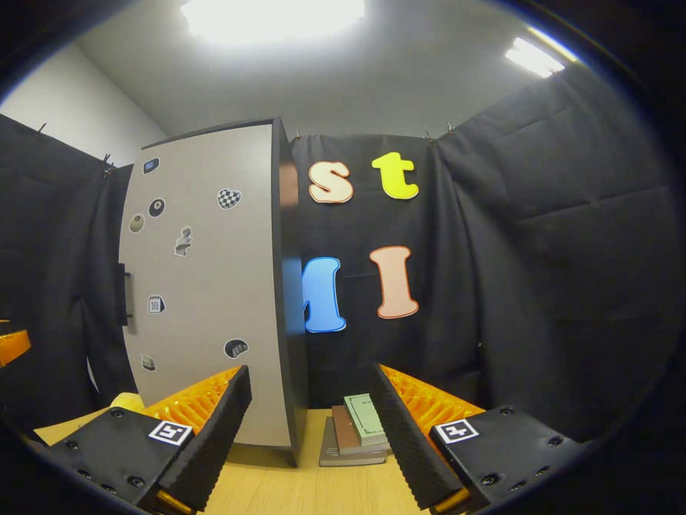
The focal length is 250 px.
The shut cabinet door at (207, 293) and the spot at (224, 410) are 359 mm apart.
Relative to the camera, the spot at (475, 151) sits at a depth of 846 mm.
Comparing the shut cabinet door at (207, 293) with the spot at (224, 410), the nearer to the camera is the spot at (224, 410).
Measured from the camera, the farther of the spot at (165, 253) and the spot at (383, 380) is the spot at (165, 253).
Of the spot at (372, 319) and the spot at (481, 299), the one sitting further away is the spot at (372, 319).
